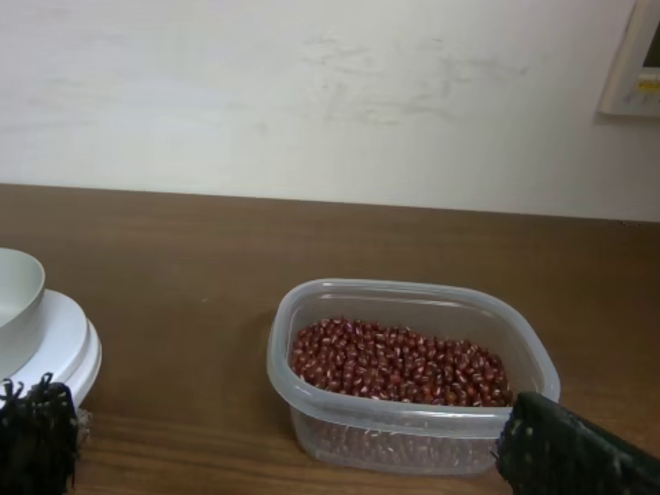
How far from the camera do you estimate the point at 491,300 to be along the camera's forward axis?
0.311 metres

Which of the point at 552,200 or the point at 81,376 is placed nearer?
the point at 81,376

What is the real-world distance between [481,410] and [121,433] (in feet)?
0.720

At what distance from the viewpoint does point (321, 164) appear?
0.603 meters

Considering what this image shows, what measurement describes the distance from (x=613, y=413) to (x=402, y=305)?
17.0cm

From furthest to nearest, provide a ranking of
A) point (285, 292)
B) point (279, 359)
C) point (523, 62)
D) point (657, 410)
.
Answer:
1. point (523, 62)
2. point (285, 292)
3. point (657, 410)
4. point (279, 359)

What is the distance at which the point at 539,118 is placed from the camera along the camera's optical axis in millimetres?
572

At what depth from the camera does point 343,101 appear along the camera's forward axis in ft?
1.850

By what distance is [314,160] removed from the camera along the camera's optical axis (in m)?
0.600

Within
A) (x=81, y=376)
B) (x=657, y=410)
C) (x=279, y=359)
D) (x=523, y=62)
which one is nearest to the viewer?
(x=279, y=359)

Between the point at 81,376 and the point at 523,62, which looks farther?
the point at 523,62

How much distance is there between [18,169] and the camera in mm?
609

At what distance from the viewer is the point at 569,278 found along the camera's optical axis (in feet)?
1.614

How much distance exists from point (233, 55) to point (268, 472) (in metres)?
0.468

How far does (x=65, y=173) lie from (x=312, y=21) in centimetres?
40.4

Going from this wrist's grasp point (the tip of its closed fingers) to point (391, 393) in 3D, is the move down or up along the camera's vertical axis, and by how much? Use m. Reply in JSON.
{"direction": "down", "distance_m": 0.050}

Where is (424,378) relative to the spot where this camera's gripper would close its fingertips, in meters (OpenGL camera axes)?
(0.064, -0.045, -0.182)

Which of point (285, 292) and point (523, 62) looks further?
point (523, 62)

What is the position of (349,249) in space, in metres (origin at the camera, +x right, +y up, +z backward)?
(0.022, -0.002, -0.514)

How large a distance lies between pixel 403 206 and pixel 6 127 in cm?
56.2

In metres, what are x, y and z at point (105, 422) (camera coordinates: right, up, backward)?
(-0.149, -0.116, -0.284)

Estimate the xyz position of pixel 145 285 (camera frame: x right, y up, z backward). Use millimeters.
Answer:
(-180, -37, -422)

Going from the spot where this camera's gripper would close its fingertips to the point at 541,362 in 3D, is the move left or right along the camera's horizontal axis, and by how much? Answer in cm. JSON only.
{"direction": "right", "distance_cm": 12.7}

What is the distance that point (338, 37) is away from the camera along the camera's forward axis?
530 millimetres

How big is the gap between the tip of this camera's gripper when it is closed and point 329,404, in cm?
13.7

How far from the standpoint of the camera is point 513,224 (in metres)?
0.598

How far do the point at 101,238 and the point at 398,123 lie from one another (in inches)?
15.31
